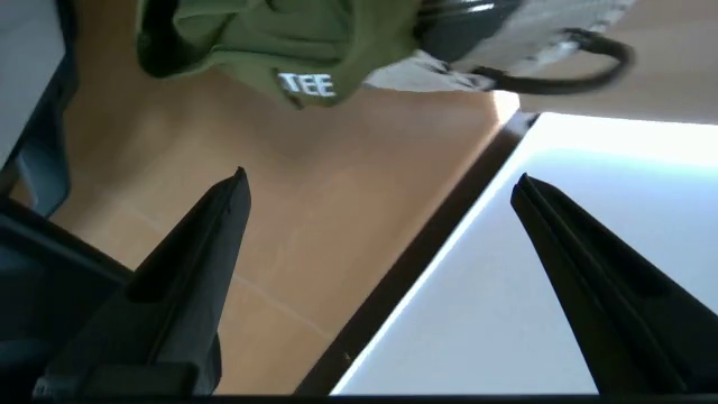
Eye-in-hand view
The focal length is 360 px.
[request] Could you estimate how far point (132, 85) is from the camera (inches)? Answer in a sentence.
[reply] In camera coordinates, point (132, 85) has a depth of 21.9 inches.
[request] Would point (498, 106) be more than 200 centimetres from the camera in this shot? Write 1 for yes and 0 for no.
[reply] 0
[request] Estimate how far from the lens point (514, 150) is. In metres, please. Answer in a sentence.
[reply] Along the camera's viewing axis, point (514, 150) is 0.953 metres out.
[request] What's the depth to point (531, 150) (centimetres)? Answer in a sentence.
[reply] Measured from the camera, point (531, 150) is 92.4 centimetres away.
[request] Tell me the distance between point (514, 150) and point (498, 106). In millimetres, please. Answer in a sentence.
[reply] Between point (514, 150) and point (498, 106), the distance is 135 millimetres.
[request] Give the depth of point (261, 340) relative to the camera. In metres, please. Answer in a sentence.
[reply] Point (261, 340) has a depth from the camera of 0.821 metres.
